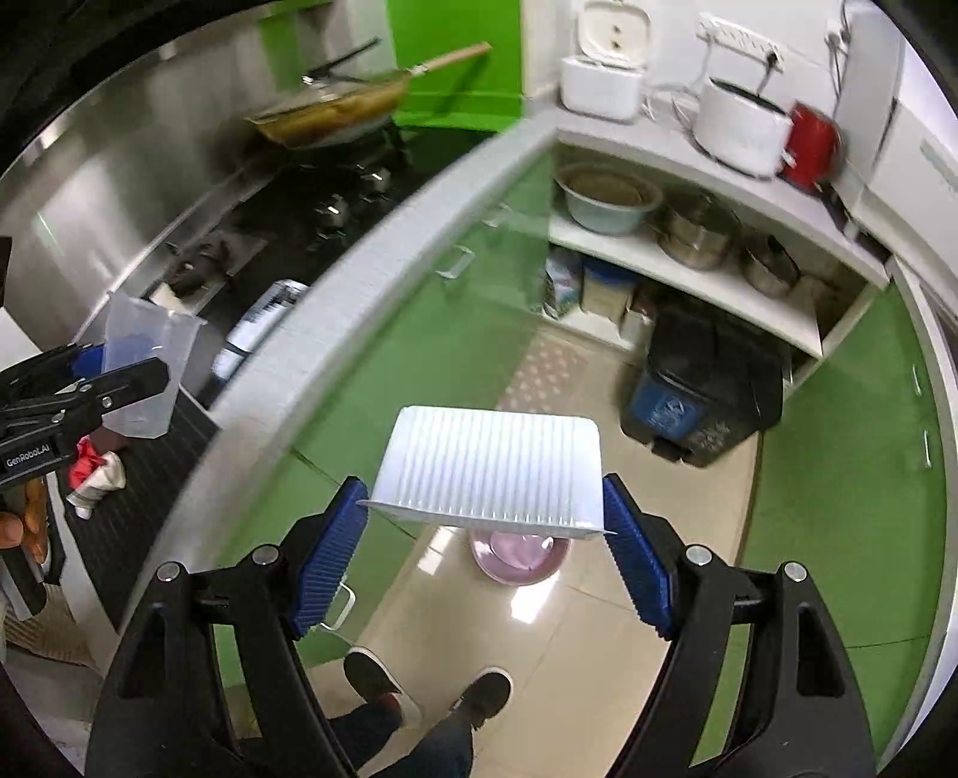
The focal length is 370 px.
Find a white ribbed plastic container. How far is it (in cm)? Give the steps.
Location: (500, 471)
Edge pixels: (382, 462), (601, 479)
Size in pixels = √((601 − 382)² + (479 − 462)²) = 220 px
True size ≈ 6.8 cm
Depth = focal length × true size ÷ size in pixels = 370 × 6.8 ÷ 220 = 11.4 cm
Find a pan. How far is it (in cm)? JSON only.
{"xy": [337, 109], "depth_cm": 43.4}
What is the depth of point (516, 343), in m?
1.075
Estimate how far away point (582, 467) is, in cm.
10.6
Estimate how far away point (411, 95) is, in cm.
73.1
